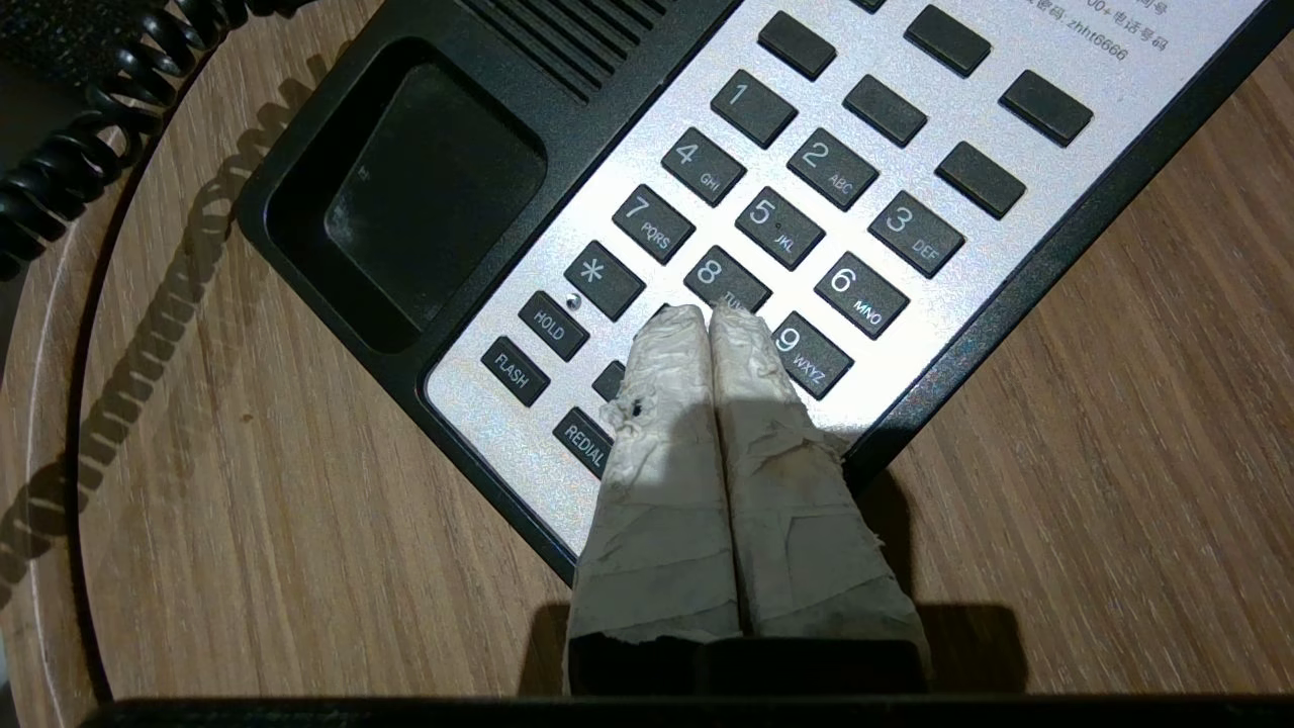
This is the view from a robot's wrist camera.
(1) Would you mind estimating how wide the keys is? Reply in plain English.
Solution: Just about 10 mm.
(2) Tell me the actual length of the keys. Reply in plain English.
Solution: About 15 mm.
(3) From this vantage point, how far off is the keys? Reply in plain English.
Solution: Maybe 128 mm.
